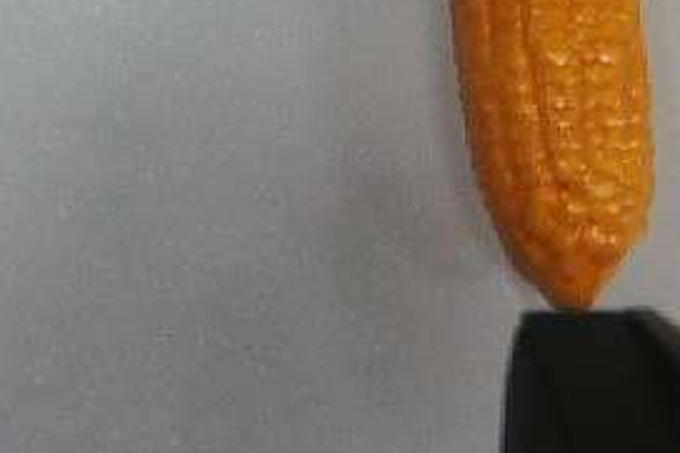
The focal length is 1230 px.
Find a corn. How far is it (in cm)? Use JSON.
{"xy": [546, 48], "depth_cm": 25.9}
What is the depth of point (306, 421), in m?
0.279
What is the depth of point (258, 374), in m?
0.283
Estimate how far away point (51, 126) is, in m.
0.312
